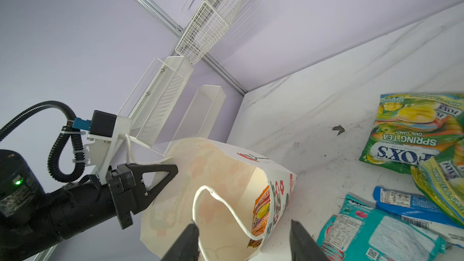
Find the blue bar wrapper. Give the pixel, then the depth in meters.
(413,209), 0.268 metres
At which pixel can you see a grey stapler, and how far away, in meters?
There isn't a grey stapler in this view.
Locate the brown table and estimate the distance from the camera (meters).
The camera can't see the brown table from here.
